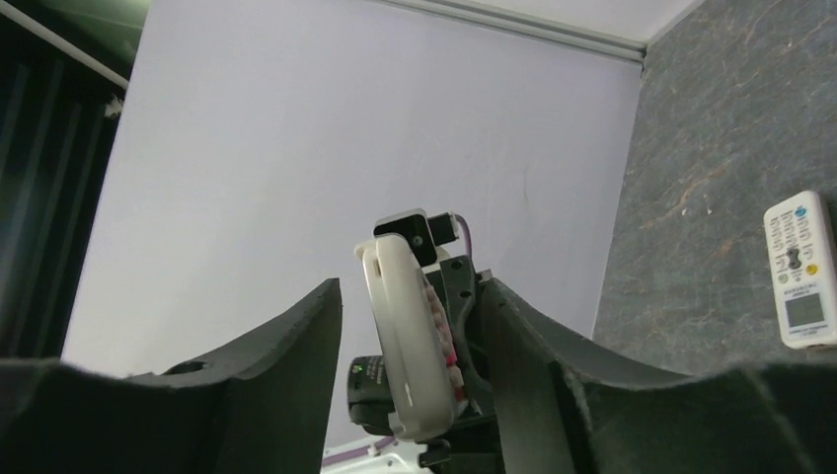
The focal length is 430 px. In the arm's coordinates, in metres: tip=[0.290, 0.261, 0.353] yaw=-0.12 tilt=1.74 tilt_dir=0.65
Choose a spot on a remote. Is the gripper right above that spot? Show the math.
Remote: pixel (798, 222)
Spot straight below the gripper: right of the picture
Error right in the picture ≈ 0.091 m (measured parallel to the ground, though from here the point appears left of the landing spot)
Error up in the picture ≈ 0.216 m
Picture right, in the arm's axes = (cos(yaw), sin(yaw)) = (cos(-0.12), sin(-0.12)) = (0.993, -0.120)
Picture up, in the arm's axes = (-sin(yaw), cos(yaw)) = (0.120, 0.993)
Move = error right × picture right + error up × picture up = 0.091 × (0.993, -0.120) + 0.216 × (0.120, 0.993) = (0.116, 0.204) m
Target = tip + move = (0.290, 0.261) + (0.116, 0.204) = (0.406, 0.465) m
Distance to move = √(0.116² + 0.204²) = 0.235 m
Lined up (within 0.02 m)? 0.235 ≥ 0.02, so no
